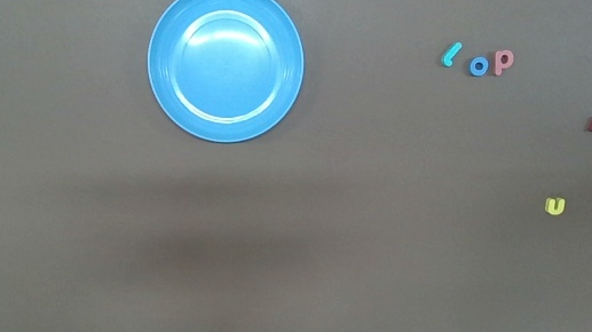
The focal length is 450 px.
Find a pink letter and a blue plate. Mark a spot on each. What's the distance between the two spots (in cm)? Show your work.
Pink letter: pixel (503, 56), depth ≈ 59.6 cm
Blue plate: pixel (225, 50), depth ≈ 57.4 cm
Offset across the image ≈ 37.6 cm
Depth offset = 59.6 - 57.4 = 2.2 cm
Straight-line distance = sqrt(offset across the image^2 + depth offset^2) = sqrt(37.6^2 + 2.2^2) = 37.7 cm
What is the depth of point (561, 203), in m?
0.65
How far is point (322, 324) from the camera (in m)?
0.67
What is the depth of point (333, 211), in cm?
63.6
